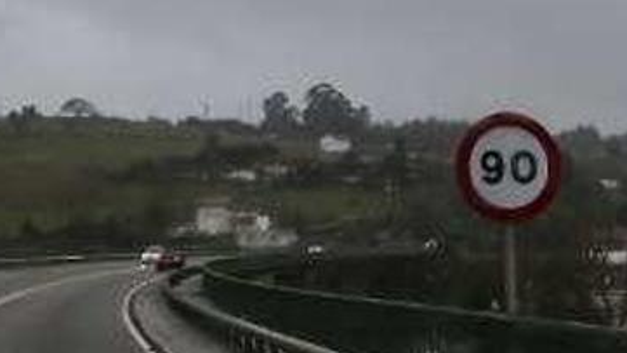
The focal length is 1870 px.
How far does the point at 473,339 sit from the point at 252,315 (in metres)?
14.7

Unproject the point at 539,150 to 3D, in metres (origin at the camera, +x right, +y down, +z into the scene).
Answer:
(1.56, -0.18, 13.13)

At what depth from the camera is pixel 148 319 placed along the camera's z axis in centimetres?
3882

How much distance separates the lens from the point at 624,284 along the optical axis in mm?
28899

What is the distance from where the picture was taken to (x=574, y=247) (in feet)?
109

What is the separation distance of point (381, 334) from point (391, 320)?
52 centimetres

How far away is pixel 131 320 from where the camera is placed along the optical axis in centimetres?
3879

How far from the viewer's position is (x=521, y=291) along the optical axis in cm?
2790

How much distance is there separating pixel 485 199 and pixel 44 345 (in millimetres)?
17408

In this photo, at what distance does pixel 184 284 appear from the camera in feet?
174

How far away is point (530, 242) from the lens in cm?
3443

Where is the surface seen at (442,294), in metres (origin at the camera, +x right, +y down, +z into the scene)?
(2.56, 2.37, 37.68)

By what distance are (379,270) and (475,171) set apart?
4380cm

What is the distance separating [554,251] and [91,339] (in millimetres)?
8449

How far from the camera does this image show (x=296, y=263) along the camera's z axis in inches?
2255

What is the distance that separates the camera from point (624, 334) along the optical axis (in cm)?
1001

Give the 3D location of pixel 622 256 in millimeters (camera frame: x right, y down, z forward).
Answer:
(5193, 1356, 32012)

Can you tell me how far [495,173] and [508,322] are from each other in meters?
1.20
